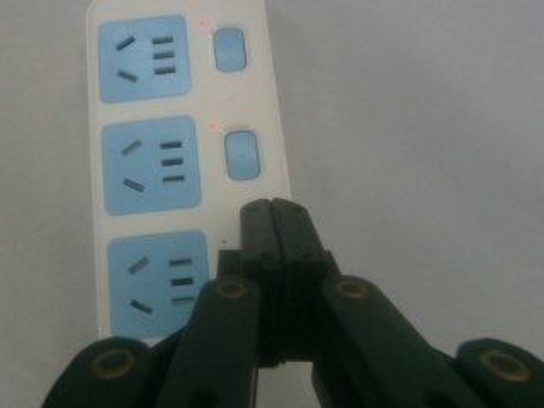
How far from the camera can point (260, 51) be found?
0.140 metres

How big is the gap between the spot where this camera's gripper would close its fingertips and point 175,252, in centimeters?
3.4

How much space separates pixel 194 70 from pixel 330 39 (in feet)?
0.239

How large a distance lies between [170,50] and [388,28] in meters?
0.104

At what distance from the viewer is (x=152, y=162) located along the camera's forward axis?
0.420ft

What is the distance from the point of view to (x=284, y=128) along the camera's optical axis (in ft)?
0.542

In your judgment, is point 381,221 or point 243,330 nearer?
point 243,330

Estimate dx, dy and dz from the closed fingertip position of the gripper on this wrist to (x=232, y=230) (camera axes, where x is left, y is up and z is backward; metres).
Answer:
(0.012, -0.003, -0.014)

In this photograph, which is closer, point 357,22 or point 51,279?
point 51,279

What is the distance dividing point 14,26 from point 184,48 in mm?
96

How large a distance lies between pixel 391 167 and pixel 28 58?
0.173m

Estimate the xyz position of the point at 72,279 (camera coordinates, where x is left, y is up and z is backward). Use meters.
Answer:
(0.083, -0.032, -0.147)

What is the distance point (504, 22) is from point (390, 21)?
0.053 m

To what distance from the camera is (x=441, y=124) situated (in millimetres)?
172

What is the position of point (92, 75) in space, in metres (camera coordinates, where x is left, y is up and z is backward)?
(0.067, 0.048, -0.132)

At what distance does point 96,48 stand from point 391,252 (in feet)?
0.470

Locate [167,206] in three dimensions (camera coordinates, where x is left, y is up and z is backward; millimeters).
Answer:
(36, -1, -126)

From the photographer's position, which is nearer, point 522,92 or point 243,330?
point 243,330

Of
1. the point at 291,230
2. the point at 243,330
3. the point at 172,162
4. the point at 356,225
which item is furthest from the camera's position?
the point at 356,225

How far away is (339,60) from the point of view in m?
0.173

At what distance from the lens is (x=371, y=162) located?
166 mm

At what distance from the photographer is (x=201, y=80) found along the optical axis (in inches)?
5.33

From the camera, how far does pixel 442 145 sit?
0.170m

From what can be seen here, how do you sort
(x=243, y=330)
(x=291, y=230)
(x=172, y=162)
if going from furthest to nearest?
(x=172, y=162)
(x=291, y=230)
(x=243, y=330)

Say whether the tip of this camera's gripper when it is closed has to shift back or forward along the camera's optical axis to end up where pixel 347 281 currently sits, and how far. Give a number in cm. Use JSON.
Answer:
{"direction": "back", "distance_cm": 3.6}

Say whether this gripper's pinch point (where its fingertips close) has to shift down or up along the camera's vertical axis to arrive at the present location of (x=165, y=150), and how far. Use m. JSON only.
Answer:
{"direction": "up", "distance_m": 0.026}

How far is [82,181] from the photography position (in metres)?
0.154
